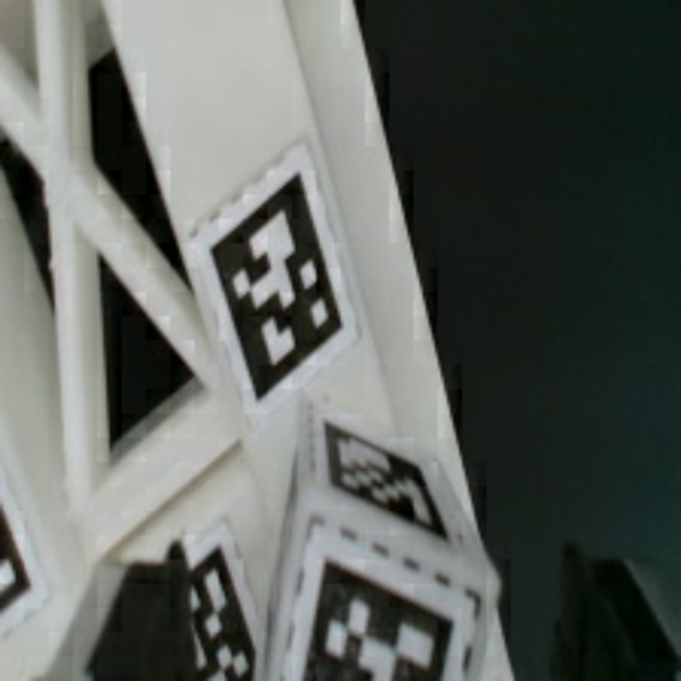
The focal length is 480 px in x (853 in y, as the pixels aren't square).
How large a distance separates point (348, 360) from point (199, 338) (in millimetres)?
32

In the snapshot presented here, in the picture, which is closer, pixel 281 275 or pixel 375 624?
pixel 375 624

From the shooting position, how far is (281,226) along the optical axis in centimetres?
9.3

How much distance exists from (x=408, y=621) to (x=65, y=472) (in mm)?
77

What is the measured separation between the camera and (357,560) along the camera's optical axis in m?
0.07

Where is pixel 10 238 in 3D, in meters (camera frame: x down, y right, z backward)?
(-0.012, -0.074, -0.106)

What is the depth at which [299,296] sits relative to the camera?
9.5 centimetres

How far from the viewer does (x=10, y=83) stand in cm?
9.5

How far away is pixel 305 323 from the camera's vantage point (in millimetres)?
96

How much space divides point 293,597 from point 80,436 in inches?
2.35

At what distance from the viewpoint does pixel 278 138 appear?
91 mm

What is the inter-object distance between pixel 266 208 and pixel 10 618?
0.07 metres

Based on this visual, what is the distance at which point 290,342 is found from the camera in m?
0.10

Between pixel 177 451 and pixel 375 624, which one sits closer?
pixel 375 624

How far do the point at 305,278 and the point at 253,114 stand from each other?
0.78 inches

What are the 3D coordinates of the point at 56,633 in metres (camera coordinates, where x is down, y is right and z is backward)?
(0.034, -0.059, -0.099)

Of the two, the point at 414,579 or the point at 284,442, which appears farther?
the point at 284,442

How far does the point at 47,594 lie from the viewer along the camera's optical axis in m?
0.10

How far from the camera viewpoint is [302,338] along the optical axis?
0.316 feet

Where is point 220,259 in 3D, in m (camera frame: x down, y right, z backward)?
(-0.008, -0.024, -0.093)
